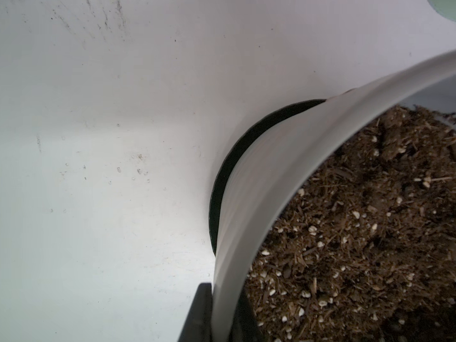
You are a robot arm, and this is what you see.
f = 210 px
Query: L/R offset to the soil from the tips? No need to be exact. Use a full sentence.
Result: For the fingers to line up with the soil, the hand should shift 4 inches to the right.
